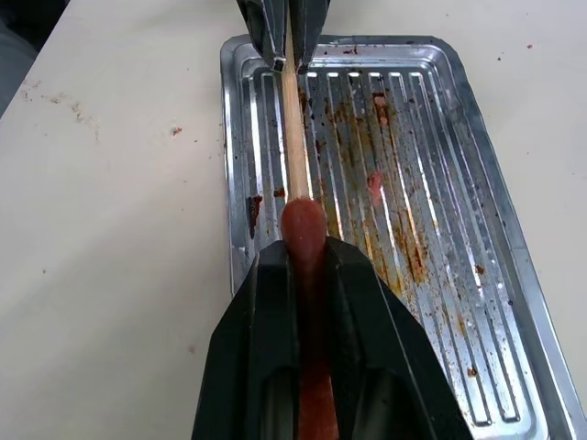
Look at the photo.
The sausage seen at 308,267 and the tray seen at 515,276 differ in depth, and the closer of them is the sausage.
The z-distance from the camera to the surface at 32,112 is 18.6 cm.
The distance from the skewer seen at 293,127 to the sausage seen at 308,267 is 4.7 cm.
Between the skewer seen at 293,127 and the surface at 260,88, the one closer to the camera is the skewer seen at 293,127.
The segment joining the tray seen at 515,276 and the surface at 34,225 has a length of 23.0 cm.
